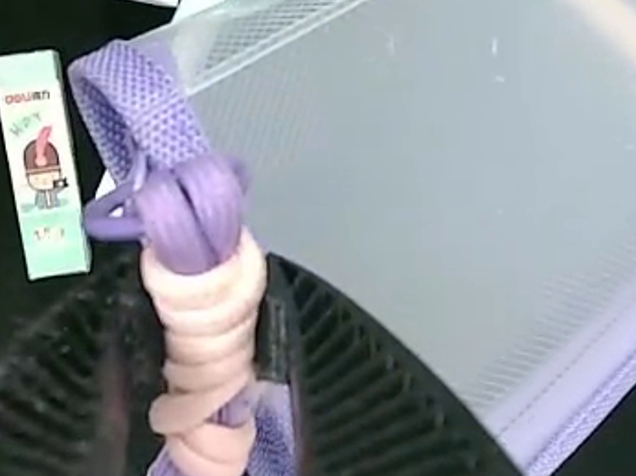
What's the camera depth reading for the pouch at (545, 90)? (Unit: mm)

Close to 231 millimetres.

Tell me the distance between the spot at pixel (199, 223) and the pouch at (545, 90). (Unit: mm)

Estimated: 150 millimetres.

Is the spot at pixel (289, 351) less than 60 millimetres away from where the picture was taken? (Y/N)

N.

